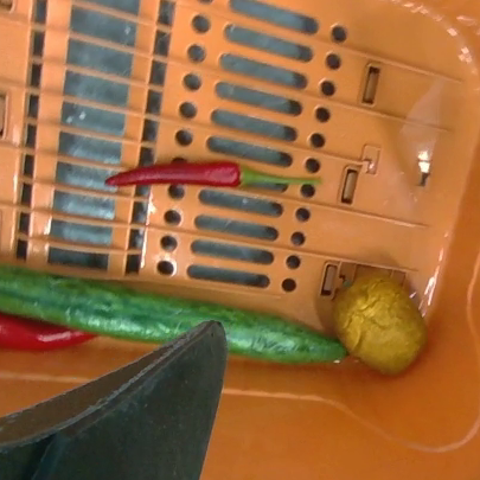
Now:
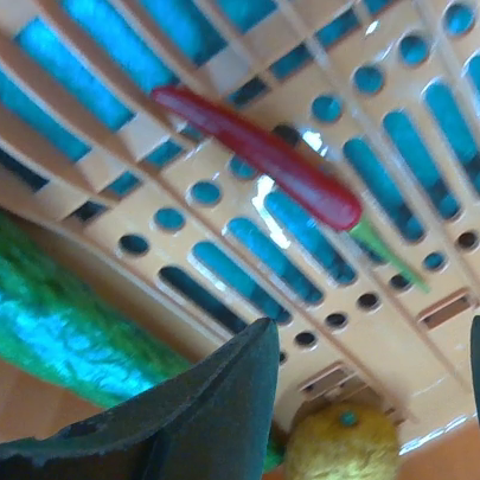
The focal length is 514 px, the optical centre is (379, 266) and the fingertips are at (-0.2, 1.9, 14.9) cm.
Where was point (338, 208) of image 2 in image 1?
[225, 173]
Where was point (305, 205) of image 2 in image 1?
[208, 182]
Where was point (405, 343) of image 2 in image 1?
[350, 222]
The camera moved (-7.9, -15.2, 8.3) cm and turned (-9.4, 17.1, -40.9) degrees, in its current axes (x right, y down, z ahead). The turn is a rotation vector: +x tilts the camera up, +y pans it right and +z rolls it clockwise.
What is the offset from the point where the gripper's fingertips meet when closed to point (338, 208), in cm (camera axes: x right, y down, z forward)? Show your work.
Match in image 1: (225, 173)
Lens distortion: small
Without the rotation = (225, 173) rotated by (9.4, -17.1, 40.9) degrees = (191, -82)
Disparity in y = -82 − 208 = -290 px
Pixels from centre = -82 − 266 = -348 px
Depth = (focal length × move down − pixels from centre × move ahead) ÷ disparity = (514 × (-15.2) − (-348) × 8.3) ÷ (-290) = (-7812.8 − (-2888.4)) ÷ (-290) = -4924.4 ÷ (-290) = 17.0 cm
Right of the camera = (x − centre x) × depth ÷ focal length = (338 − 379) × 17.0 ÷ 514 = -1.4 cm
Down from the camera = (y − centre y) × depth ÷ focal length = (208 − 266) × 17.0 ÷ 514 = -1.9 cm
Offset = (right, down, depth) − fingertips = (-1.4, -1.9, 17.0) − (-0.2, 1.9, 14.9) = (-1.2, -3.8, 2.1) cm
Between the fingers? no
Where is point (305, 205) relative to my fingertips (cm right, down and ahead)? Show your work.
Match in image 1: (208, 182)
Lens distortion: small
Without the rotation = (208, 182) rotated by (9.4, -17.1, 40.9) degrees = (167, -91)
Disparity in y = -91 − 205 = -296 px
Pixels from centre = -91 − 266 = -357 px
Depth = (focal length × move down − pixels from centre × move ahead) ÷ disparity = (514 × (-15.2) − (-357) × 8.3) ÷ (-296) = (-7812.8 − (-2963.1)) ÷ (-296) = -4849.7 ÷ (-296) = 16.4 cm
Right of the camera = (x − centre x) × depth ÷ focal length = (305 − 379) × 16.4 ÷ 514 = -2.4 cm
Down from the camera = (y − centre y) × depth ÷ focal length = (205 − 266) × 16.4 ÷ 514 = -1.9 cm
Offset = (right, down, depth) − fingertips = (-2.4, -1.9, 16.4) − (-0.2, 1.9, 14.9) = (-2.2, -3.8, 1.5) cm
Between the fingers? no
